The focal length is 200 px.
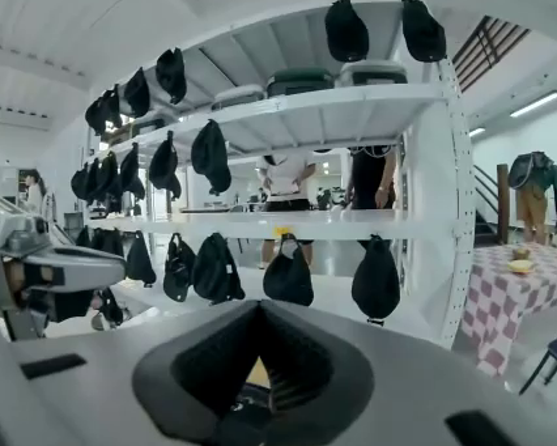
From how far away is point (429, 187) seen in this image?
869mm

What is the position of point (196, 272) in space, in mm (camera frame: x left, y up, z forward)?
(295, -185, 675)

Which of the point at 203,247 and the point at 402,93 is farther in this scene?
the point at 203,247

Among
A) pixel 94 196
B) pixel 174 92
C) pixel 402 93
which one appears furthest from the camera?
pixel 94 196

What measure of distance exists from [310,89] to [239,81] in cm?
59.4

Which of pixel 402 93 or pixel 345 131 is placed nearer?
pixel 402 93

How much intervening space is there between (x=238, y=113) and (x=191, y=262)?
0.61m

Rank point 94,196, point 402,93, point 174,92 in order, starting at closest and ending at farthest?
point 402,93 → point 174,92 → point 94,196

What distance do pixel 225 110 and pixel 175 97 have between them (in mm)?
269

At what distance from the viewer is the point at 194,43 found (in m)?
0.65

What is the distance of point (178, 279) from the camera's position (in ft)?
2.54

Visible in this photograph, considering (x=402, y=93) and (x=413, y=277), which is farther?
(x=413, y=277)

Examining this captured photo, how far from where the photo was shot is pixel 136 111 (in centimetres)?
74.7

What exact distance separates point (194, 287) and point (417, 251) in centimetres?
112.5

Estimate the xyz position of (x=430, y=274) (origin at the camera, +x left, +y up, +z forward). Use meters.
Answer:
(-0.817, -0.285, 0.914)

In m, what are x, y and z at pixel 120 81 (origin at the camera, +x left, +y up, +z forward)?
(0.923, 0.820, 0.777)

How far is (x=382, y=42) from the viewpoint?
693 mm

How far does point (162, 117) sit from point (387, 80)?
1186 millimetres

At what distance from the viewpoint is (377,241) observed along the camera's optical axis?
1.778ft

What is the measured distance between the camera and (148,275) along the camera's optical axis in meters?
0.82

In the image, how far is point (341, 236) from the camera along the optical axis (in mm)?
582

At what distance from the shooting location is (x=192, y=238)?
2.417 ft

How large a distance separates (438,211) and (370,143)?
0.53 meters
